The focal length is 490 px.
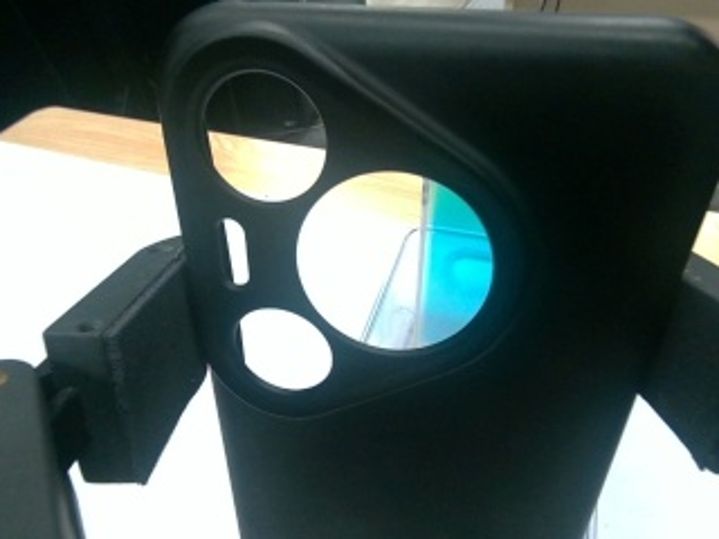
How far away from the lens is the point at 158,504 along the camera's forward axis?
0.245m

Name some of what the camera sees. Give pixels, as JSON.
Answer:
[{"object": "black case", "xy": [457, 279]}]

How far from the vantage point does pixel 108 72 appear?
1402 mm

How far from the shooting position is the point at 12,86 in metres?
1.270

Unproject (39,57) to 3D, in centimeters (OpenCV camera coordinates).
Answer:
(-85.6, -56.9, 131.4)

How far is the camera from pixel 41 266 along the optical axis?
379 millimetres

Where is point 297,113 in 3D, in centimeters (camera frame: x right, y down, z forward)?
(-19.9, -50.8, 159.1)

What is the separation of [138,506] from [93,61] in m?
1.471

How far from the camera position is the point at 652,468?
8.63 inches

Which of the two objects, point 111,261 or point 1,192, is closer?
point 111,261

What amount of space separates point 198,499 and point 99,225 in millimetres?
259

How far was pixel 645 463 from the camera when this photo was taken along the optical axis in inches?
8.70

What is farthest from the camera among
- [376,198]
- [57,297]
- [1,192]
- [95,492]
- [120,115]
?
[120,115]

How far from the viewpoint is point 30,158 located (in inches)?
19.45

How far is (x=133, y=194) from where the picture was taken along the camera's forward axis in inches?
16.98

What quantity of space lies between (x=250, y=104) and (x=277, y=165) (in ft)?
3.722

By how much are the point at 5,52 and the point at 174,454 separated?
4.610 feet

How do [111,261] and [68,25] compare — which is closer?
[111,261]
